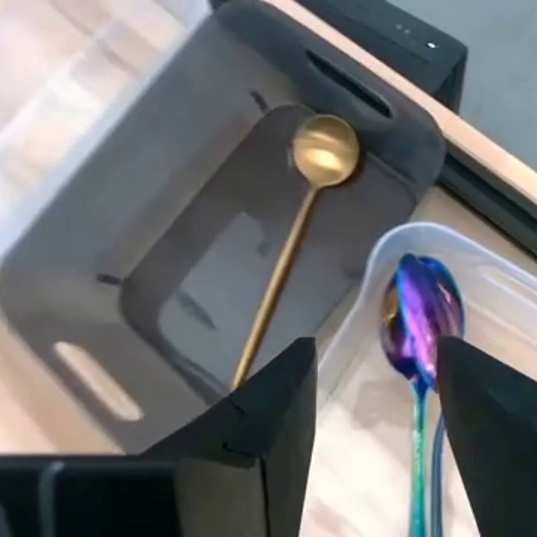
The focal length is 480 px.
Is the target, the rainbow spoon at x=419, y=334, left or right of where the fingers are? Right
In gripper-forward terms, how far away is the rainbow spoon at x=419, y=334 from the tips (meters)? 0.102 m
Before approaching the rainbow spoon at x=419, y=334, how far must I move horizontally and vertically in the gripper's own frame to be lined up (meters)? Right: 0.028 m, down: 0.050 m
